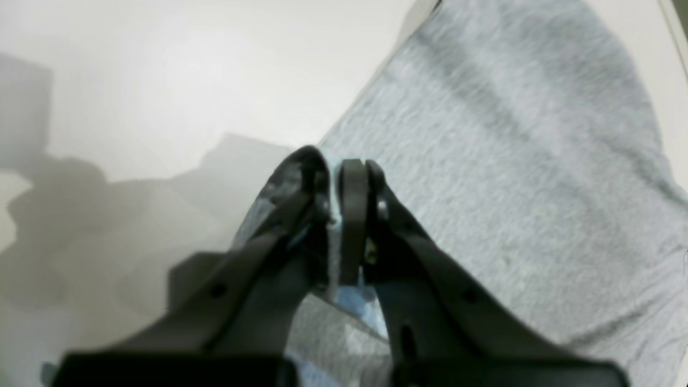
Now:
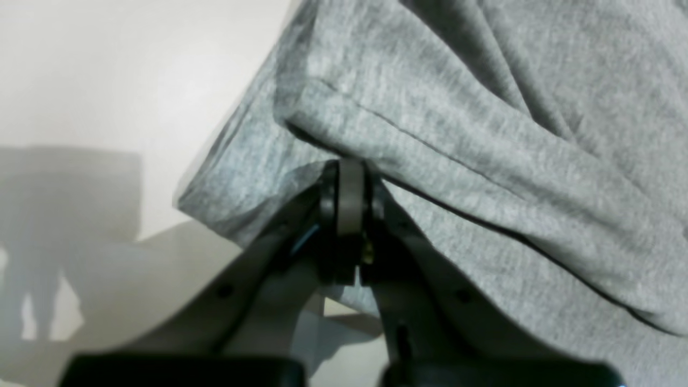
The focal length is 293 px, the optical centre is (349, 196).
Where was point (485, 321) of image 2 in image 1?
on the gripper
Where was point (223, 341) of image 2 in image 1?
on the gripper
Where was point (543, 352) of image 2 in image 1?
on the gripper
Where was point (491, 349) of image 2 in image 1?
on the gripper
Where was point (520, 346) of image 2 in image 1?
on the gripper
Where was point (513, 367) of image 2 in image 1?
on the gripper
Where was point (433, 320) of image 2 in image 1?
on the gripper
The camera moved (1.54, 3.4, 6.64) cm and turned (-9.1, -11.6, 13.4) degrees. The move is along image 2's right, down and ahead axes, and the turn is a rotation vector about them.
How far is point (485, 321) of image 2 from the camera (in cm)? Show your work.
Match in image 1: it moves with the camera, so can't triangulate
Depth ~ 5.7 cm
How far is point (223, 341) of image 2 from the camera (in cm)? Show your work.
Match in image 1: it moves with the camera, so can't triangulate
Depth ~ 5.2 cm
